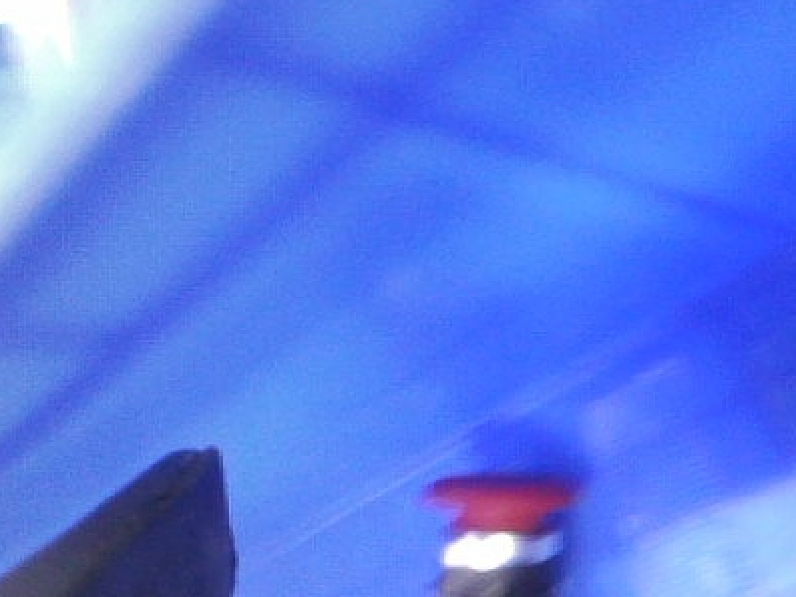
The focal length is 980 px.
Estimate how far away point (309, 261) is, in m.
0.170
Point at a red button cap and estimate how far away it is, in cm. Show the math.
Pixel: (494, 502)
Edge pixels: (430, 502), (567, 506)
Span in the image = √((567 - 430)² + (506 - 502)²) = 137 px
True span ≈ 3.5 cm
Distance from the camera = focal length · true span / span in the image = 980 · 3.5 / 137 = 25.0 cm
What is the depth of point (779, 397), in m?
0.237
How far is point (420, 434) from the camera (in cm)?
27.9
